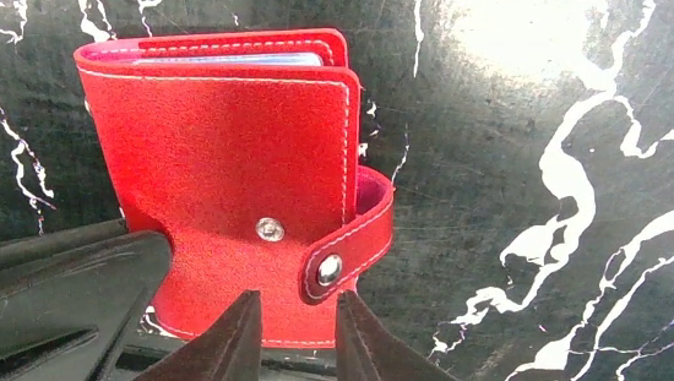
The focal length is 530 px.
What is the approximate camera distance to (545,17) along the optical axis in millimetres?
146

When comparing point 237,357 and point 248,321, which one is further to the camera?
point 248,321

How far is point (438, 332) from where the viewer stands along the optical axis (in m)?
0.213

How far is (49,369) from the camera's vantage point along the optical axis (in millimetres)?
135

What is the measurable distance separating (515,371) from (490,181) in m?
0.098

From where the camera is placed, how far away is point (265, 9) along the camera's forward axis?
0.146 meters

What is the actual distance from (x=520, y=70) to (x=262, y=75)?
7.2 centimetres

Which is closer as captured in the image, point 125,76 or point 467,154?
point 125,76

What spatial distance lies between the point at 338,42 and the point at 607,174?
0.094 metres

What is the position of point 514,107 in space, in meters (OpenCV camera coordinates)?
(0.051, -0.024, 0.160)

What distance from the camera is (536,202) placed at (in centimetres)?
17.7

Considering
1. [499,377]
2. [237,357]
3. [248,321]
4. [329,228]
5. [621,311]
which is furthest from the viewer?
[499,377]

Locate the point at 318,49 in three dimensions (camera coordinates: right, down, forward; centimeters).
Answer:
(-0.5, -3.8, 14.7)

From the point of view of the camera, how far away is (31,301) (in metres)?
0.131

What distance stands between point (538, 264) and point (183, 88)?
134mm

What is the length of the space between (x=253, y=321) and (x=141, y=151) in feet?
0.207

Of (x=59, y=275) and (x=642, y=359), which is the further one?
(x=642, y=359)

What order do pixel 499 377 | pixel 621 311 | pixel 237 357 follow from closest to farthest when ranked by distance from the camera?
pixel 237 357 → pixel 621 311 → pixel 499 377

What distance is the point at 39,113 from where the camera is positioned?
0.164 metres

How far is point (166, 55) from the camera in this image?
5.88 inches

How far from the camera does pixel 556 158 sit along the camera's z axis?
0.168m

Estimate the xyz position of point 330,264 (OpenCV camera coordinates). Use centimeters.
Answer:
(-0.2, 2.1, 15.0)

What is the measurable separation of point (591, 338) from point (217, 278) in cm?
14.8
